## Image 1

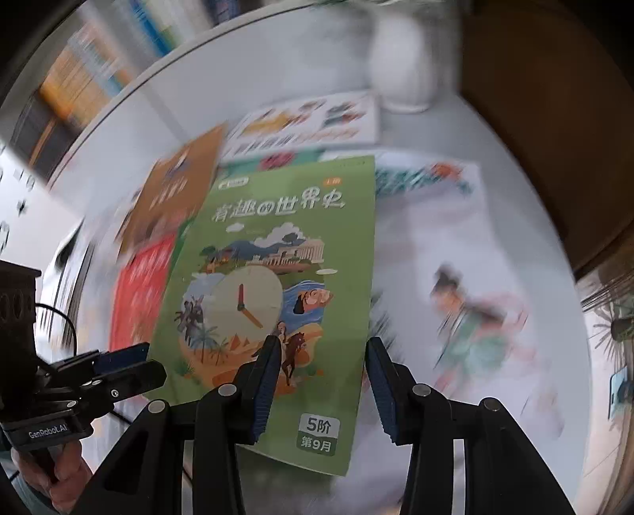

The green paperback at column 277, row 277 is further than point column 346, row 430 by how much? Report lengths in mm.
51
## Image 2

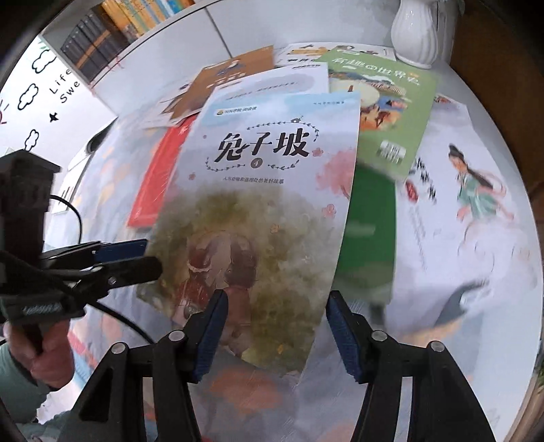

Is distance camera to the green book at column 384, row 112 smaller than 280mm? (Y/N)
Y.
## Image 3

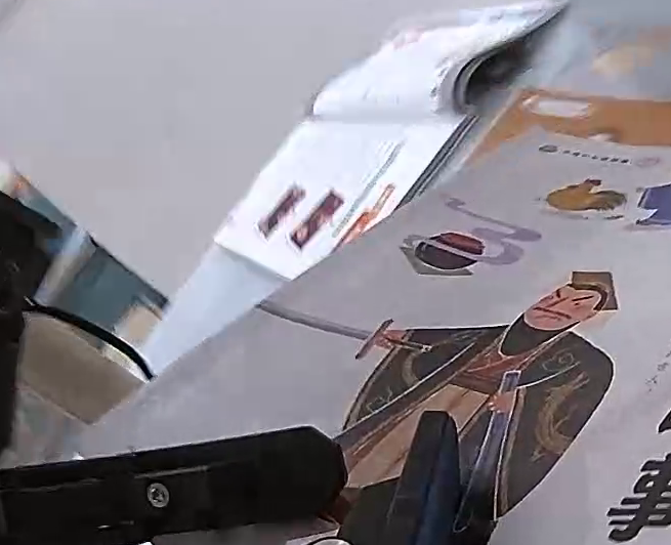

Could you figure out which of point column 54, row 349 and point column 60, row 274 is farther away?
point column 60, row 274
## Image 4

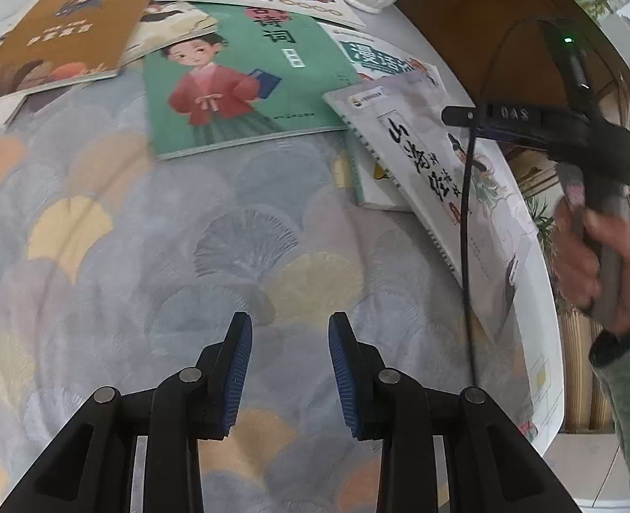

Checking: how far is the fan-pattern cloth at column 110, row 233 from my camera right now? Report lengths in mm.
122
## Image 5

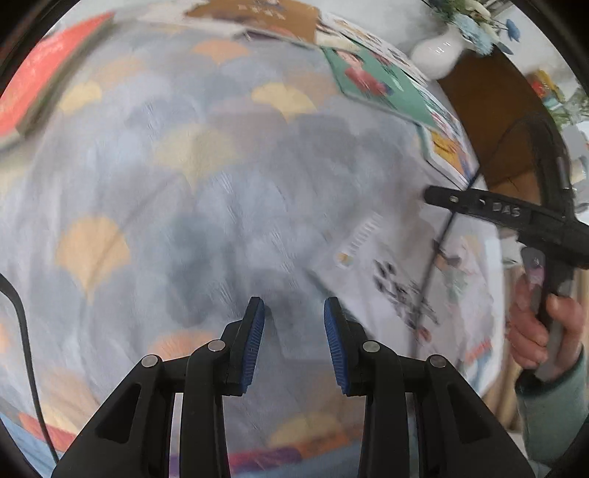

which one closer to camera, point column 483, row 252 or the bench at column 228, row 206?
bench at column 228, row 206
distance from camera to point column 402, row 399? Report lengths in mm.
49
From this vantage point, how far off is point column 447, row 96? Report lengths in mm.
376
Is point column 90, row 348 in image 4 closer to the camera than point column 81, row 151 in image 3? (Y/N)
Y.
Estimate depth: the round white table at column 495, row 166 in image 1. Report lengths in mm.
190
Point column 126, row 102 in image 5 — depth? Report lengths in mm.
112
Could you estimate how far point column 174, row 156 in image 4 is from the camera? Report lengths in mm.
142
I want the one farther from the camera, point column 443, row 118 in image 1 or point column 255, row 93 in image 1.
point column 255, row 93 in image 1
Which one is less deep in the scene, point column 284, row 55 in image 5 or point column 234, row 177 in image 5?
point column 234, row 177 in image 5
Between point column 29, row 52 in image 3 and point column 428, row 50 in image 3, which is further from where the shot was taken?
point column 29, row 52 in image 3
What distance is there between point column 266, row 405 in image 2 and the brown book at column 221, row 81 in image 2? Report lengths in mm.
390
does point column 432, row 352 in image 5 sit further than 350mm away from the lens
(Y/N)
N.
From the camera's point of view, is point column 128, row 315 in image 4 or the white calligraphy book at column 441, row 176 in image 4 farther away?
white calligraphy book at column 441, row 176 in image 4
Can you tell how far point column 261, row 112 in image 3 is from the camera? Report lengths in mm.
1582
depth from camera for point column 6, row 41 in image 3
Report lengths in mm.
1260
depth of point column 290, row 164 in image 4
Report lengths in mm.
169
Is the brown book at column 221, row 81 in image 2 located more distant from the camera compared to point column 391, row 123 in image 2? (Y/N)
Y.
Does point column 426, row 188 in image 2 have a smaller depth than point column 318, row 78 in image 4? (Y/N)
Y.
